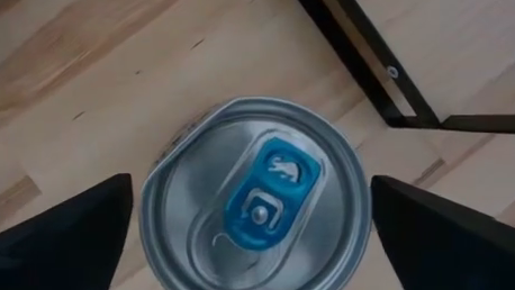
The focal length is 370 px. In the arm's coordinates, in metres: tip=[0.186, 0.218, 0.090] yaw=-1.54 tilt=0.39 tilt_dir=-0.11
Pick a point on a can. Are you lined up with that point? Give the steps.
Can: at (254, 223)
Going straight down, the gripper lands at: (260, 195)
Error right in the picture ≈ -0.006 m
Error up in the picture ≈ -0.002 m
Picture right, in the arm's axes = (cos(yaw), sin(yaw)) = (cos(-1.54), sin(-1.54)) = (0.031, -1.000)
Picture up, in the arm's axes = (-sin(yaw), cos(yaw)) = (1.000, 0.031)
Move = error right × picture right + error up × picture up = -0.006 × (0.031, -1.000) + (-0.002) × (1.000, 0.031) = (-0.002, 0.006) m
New position = tip + move = (0.186, 0.218) + (-0.002, 0.006) = (0.184, 0.224) m
Distance to move = √((-0.002)² + 0.006²) = 0.006 m
Lined up (within 0.02 m)? 0.006 < 0.02, so yes
